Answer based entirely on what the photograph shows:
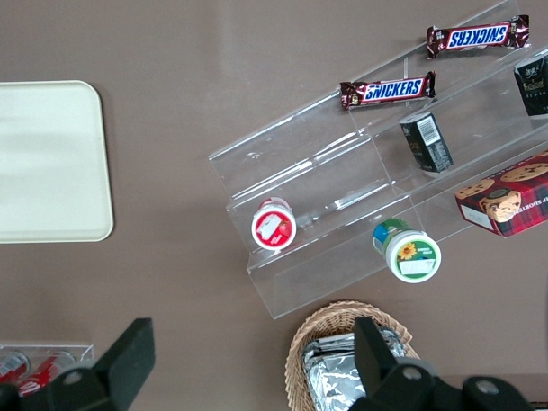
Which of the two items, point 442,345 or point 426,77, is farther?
point 442,345

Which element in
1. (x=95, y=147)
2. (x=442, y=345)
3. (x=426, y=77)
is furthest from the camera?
(x=442, y=345)

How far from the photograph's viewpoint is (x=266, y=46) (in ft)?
1.757

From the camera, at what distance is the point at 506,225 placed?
34.3cm

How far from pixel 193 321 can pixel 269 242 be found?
298 millimetres

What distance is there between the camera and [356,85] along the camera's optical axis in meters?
0.508

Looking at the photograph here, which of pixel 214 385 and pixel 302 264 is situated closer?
pixel 302 264

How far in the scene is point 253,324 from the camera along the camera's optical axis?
0.626 metres

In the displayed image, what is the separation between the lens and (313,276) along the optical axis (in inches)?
21.74

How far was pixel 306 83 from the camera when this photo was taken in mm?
543

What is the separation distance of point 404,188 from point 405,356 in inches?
10.12

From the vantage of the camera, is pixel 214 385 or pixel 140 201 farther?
pixel 214 385

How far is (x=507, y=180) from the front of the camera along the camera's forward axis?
1.219 ft

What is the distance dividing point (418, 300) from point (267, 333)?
0.873ft

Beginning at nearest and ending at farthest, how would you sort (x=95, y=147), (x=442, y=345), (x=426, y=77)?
(x=426, y=77)
(x=95, y=147)
(x=442, y=345)

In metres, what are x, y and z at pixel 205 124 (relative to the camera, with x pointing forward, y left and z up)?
(0.558, 0.107, 0.127)

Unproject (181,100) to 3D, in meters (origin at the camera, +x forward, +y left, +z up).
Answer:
(0.553, 0.143, 0.163)

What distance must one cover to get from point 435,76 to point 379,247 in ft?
1.014

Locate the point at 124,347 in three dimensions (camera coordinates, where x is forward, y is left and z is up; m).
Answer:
(0.119, 0.049, -0.046)

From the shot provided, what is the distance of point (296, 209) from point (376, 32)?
11.55 inches

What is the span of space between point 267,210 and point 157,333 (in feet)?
1.201

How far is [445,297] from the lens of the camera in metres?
0.608

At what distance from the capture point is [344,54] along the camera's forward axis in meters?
0.535
